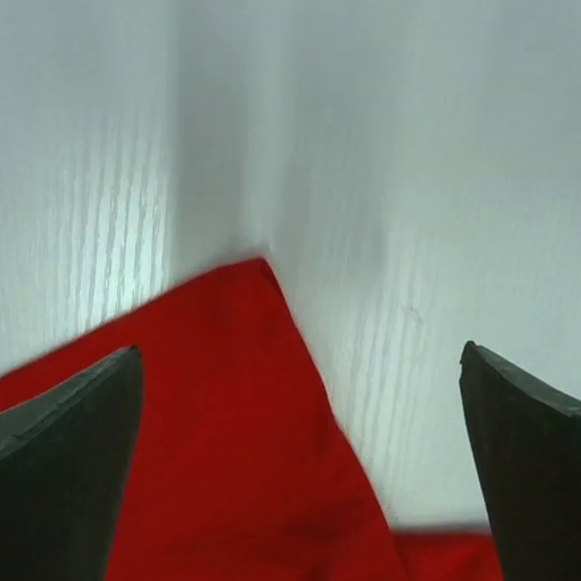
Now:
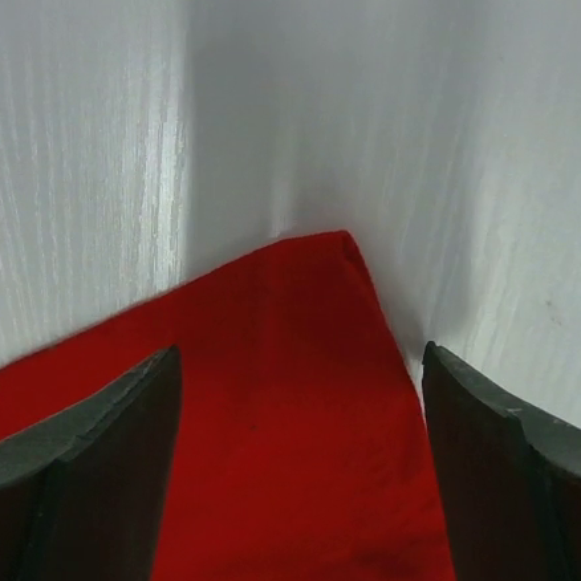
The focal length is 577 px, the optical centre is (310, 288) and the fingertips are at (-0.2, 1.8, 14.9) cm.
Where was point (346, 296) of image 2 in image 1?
[266, 309]
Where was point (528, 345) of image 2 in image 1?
[401, 341]
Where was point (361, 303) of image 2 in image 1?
[278, 314]
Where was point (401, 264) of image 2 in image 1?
[306, 282]
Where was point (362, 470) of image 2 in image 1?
[287, 454]
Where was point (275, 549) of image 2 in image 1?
[217, 530]
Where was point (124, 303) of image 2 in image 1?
[95, 322]
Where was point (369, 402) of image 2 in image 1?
[288, 397]
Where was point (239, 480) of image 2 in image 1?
[186, 470]
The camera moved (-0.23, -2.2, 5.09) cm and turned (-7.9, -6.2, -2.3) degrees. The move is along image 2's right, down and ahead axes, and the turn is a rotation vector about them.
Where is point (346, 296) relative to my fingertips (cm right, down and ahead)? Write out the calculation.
Same point in image 1: (266, 309)
Lens distortion: small
Corrected for the turn = (266, 309) rotated by (7.9, 6.2, 2.3) degrees = (329, 229)
Shift in y = 229 - 296 = -67 px
Pixels from centre = 229 - 288 = -59 px
Depth = (focal length * move down - pixels from centre * move ahead) / shift = (577 * (-2.2) - (-59) * 5.09) / (-67) = (-1269.4 - (-300.31)) / (-67) = -969.09 / (-67) = 14.5 cm
Right of the camera = (x - centre x) * depth / focal length = (346 - 310) * 14.5 / 577 = 0.9 cm
Down from the camera = (y - centre y) * depth / focal length = (296 - 288) * 14.5 / 577 = 0.2 cm
From the fingertips = (right, down, depth) - fingertips = (0.9, 0.2, 14.5) - (-0.2, 1.8, 14.9) = (1.1, -1.6, -0.4) cm
Between the fingers? maybe
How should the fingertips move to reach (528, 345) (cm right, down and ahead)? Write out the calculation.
Same point in image 1: (401, 341)
Lens distortion: small
Corrected for the turn = (401, 341) rotated by (7.9, 6.2, 2.3) degrees = (465, 266)
Shift in y = 266 - 345 = -79 px
Pixels from centre = 266 - 288 = -22 px
Depth = (focal length * move down - pixels from centre * move ahead) / shift = (577 * (-2.2) - (-22) * 5.09) / (-79) = (-1269.4 - (-111.98)) / (-79) = -1157.42 / (-79) = 14.7 cm
Right of the camera = (x - centre x) * depth / focal length = (528 - 310) * 14.7 / 577 = 5.6 cm
Down from the camera = (y - centre y) * depth / focal length = (345 - 288) * 14.7 / 577 = 1.5 cm
From the fingertips = (right, down, depth) - fingertips = (5.6, 1.5, 14.7) - (-0.2, 1.8, 14.9) = (5.8, -0.3, -0.2) cm
Between the fingers? no
